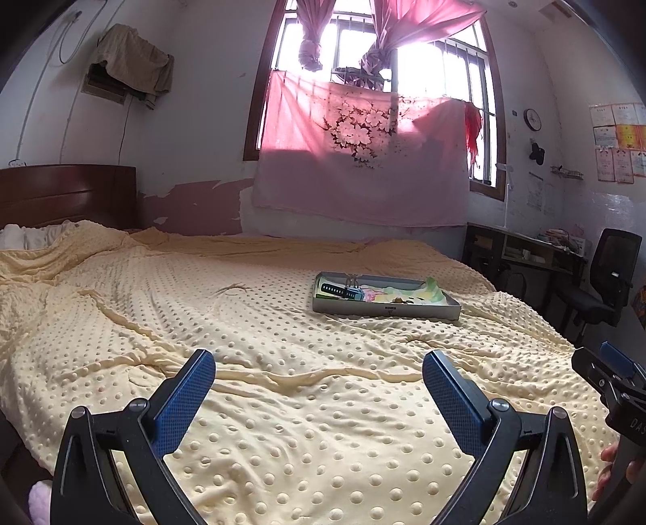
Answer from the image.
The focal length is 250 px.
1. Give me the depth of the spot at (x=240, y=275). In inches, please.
28.0 in.
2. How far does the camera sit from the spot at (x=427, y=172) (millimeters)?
Roughly 1322 mm from the viewpoint.
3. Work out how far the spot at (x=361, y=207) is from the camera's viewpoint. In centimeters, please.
Close to 141.1 cm.
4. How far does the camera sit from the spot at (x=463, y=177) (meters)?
1.303 m from the camera.
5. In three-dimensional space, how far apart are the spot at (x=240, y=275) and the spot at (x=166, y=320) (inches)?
Straight line: 13.1 in.
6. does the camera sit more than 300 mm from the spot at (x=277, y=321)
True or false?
True.
